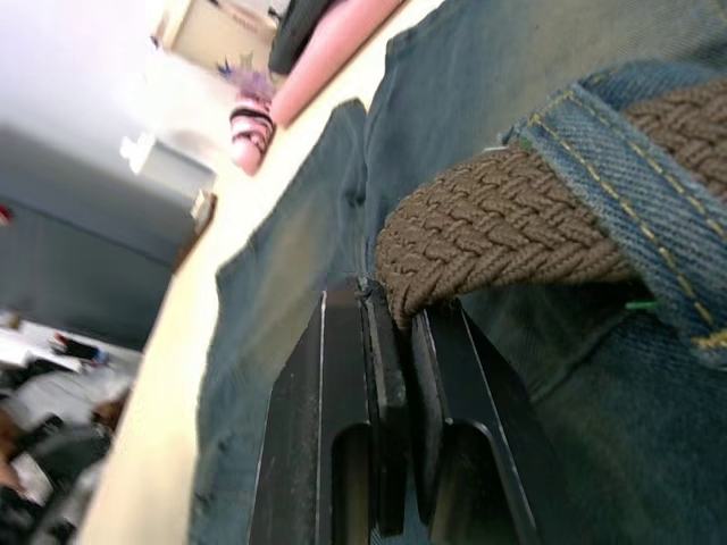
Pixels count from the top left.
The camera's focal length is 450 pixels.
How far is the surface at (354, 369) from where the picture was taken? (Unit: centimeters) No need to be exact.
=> 6
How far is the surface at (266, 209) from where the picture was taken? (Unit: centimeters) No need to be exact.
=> 53
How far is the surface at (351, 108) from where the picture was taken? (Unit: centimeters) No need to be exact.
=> 39
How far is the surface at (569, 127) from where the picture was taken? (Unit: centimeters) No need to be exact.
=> 8
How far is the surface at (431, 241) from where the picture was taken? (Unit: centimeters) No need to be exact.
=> 7
